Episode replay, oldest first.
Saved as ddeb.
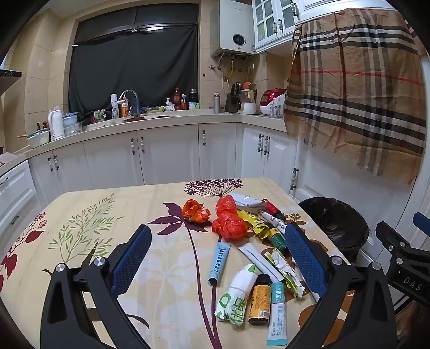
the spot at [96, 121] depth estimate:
127.7 centimetres.
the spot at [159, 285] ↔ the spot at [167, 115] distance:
156.5 centimetres.
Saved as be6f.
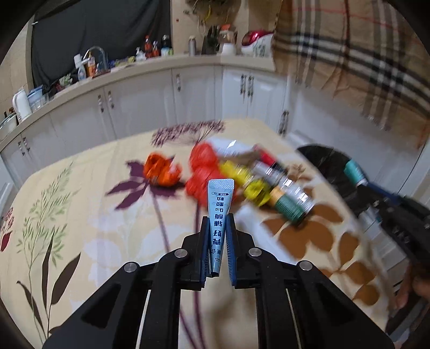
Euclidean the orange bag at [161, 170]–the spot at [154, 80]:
91.6 centimetres.
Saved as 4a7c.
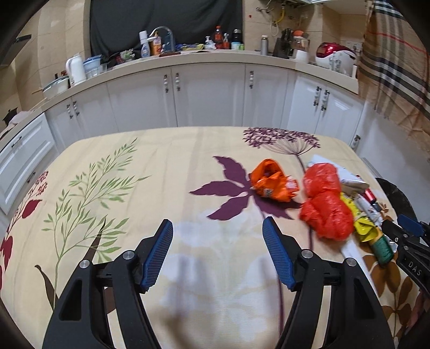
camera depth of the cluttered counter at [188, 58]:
72.7 centimetres.
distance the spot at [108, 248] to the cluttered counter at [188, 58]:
96.0 centimetres.
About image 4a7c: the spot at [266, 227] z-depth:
11.2 centimetres.
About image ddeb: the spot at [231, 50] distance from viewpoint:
117.4 centimetres.
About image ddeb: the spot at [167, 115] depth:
147.9 centimetres.
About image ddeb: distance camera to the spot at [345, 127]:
41.7 centimetres.
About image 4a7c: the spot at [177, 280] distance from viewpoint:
12.6 centimetres.
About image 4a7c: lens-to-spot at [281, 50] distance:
98.0 centimetres.
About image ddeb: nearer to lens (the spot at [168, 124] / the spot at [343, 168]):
The spot at [343, 168].
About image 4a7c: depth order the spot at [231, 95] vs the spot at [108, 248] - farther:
The spot at [231, 95].
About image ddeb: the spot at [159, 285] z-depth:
18.9 centimetres.
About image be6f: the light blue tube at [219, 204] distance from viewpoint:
13.1 centimetres.
